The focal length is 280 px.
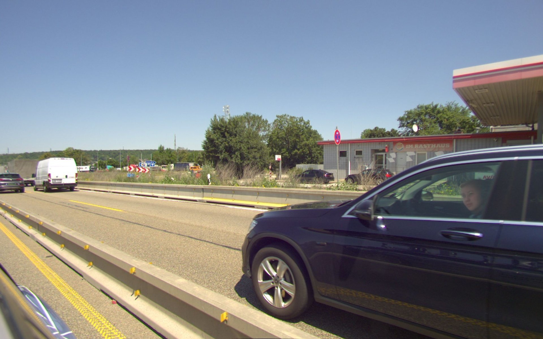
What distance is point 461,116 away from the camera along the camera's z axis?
43928 mm

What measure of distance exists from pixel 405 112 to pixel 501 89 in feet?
143

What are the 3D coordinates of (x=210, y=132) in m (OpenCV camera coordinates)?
(-8.12, -4.97, 40.32)

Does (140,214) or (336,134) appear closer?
(140,214)

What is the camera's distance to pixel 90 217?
9.72 metres

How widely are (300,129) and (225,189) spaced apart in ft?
173

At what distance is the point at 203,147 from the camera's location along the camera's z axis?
4117 centimetres

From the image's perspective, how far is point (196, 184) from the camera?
49.2 ft

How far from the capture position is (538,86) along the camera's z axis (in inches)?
486

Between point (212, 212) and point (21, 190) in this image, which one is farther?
point (21, 190)

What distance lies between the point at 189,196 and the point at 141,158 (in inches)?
1304

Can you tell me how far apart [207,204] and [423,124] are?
4615 centimetres

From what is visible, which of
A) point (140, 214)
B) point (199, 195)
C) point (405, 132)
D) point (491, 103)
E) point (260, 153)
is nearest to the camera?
point (140, 214)

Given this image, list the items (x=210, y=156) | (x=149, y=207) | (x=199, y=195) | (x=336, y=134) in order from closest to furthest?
(x=336, y=134), (x=149, y=207), (x=199, y=195), (x=210, y=156)

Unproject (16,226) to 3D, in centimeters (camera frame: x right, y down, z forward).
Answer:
(-677, 153, 762)

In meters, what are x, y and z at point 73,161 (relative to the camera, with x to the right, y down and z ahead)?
(-15.97, -0.55, 23.23)

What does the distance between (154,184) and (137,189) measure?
178 centimetres

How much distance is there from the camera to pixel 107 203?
1451 cm

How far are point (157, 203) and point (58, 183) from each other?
548 inches

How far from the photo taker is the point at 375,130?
62.9m

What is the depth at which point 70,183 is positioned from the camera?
22.9 meters

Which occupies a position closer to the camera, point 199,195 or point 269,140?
point 199,195

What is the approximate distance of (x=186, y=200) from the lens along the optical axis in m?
14.7
